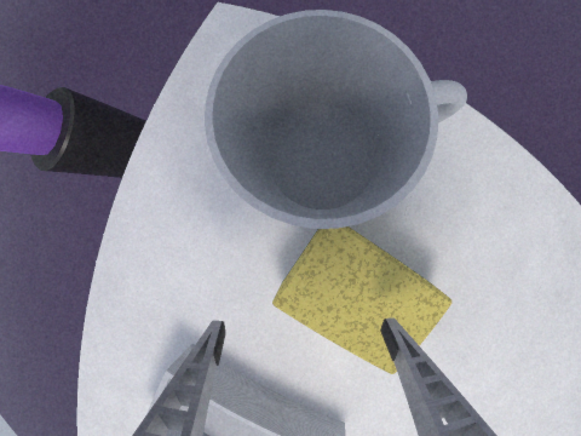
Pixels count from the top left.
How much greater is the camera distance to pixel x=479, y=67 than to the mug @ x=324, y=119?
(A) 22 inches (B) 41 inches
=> A
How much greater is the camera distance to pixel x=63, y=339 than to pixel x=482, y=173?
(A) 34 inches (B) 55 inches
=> A
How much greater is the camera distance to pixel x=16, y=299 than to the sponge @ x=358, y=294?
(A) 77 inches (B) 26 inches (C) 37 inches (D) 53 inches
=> C
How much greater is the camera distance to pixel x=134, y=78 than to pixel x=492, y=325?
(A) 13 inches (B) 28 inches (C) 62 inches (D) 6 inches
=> B
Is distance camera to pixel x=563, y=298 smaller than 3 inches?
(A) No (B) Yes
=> A
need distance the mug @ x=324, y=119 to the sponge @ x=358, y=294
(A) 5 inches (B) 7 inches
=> A
